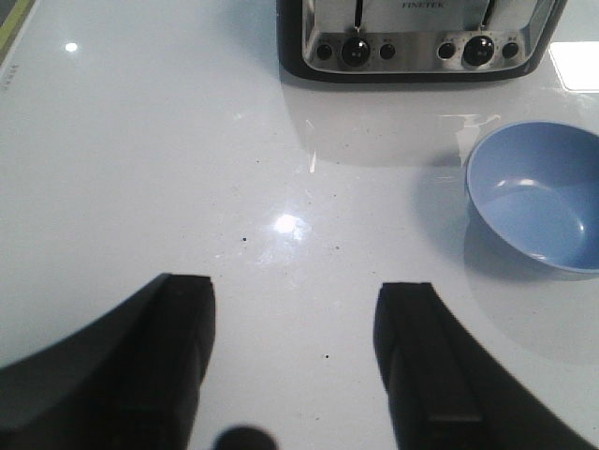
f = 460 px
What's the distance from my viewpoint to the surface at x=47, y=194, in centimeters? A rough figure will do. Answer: 42 centimeters
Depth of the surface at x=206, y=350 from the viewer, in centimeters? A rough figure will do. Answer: 10 centimeters
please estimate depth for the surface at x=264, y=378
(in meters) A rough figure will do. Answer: 0.32 meters
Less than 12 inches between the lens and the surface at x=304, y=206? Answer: No
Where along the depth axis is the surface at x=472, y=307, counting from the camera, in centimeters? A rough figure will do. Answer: 35 centimeters
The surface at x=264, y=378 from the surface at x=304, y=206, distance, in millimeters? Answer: 146 millimeters
